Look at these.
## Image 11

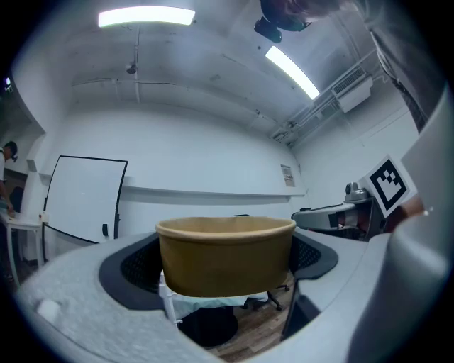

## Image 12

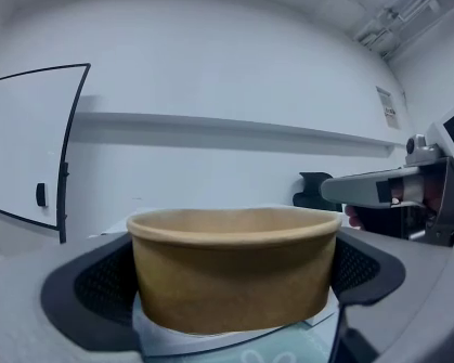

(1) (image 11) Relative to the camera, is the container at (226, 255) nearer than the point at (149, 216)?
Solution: yes
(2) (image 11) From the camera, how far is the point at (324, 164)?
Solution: 2.23 m
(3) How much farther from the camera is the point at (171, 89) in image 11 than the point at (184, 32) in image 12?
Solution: 0.48 m
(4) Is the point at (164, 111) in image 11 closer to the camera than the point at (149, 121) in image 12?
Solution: no
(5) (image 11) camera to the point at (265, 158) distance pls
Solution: 2.28 m
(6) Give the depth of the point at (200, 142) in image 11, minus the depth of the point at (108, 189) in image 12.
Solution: 0.73 m
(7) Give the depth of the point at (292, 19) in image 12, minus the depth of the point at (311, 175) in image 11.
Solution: -1.38 m
